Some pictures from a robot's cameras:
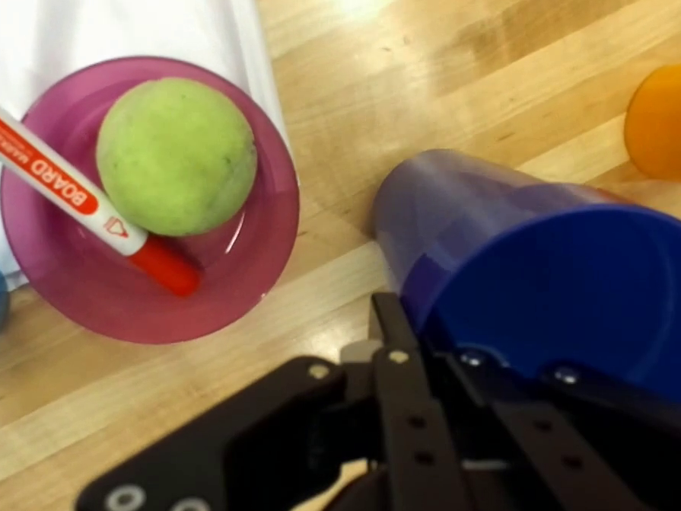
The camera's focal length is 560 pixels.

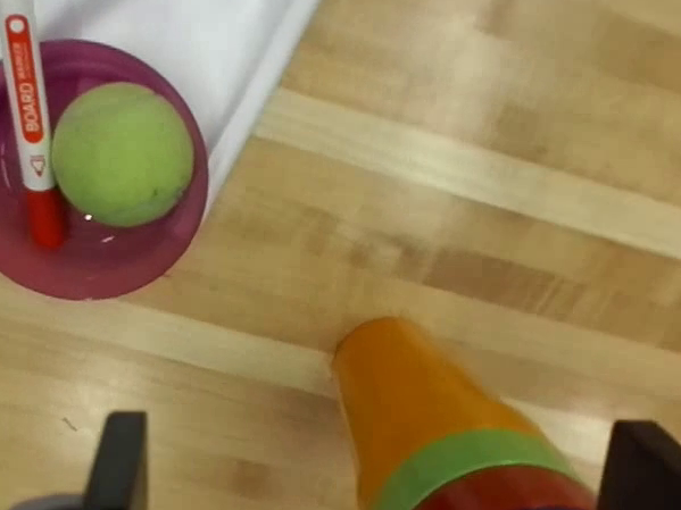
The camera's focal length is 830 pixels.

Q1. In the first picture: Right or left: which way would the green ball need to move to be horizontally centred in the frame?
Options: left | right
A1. right

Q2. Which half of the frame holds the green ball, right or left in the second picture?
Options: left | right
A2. left

